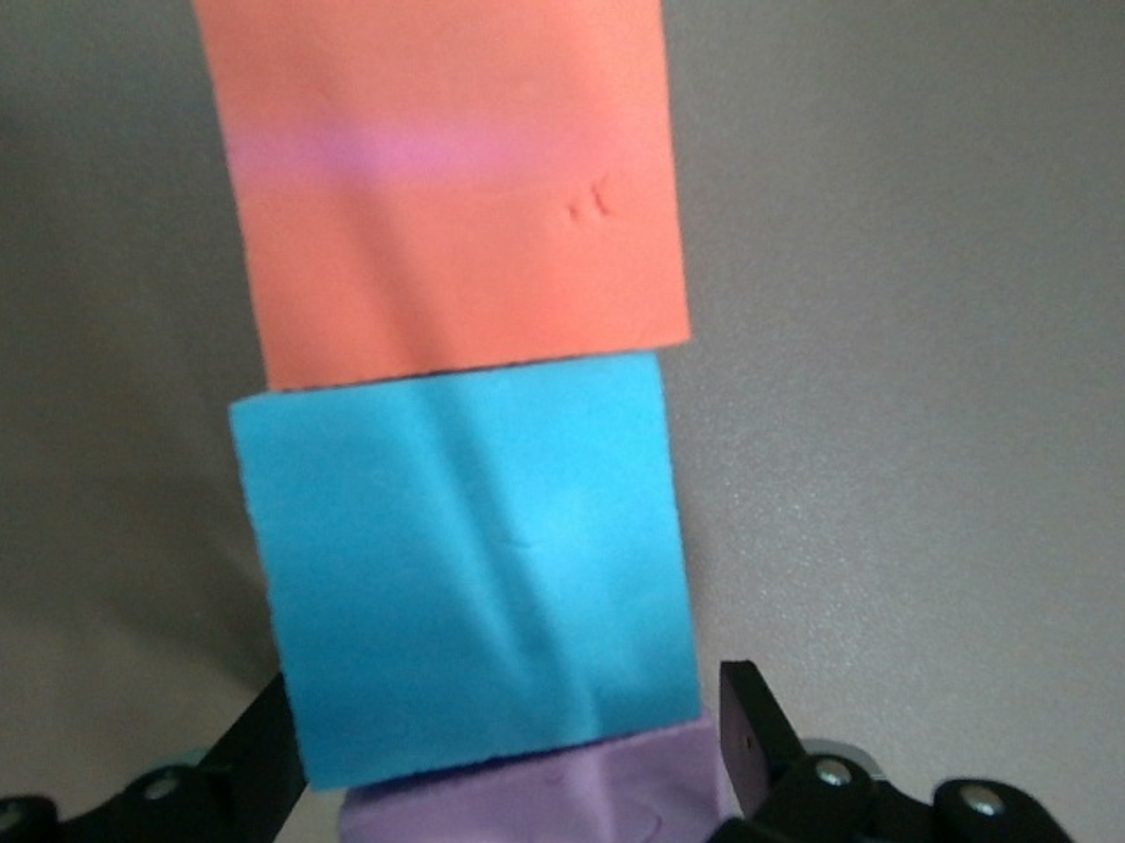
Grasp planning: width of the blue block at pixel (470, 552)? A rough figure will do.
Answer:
The blue block at pixel (470, 552) is roughly 59 mm across.
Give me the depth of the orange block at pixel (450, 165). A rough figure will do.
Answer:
By my estimate, the orange block at pixel (450, 165) is 91 mm from the camera.
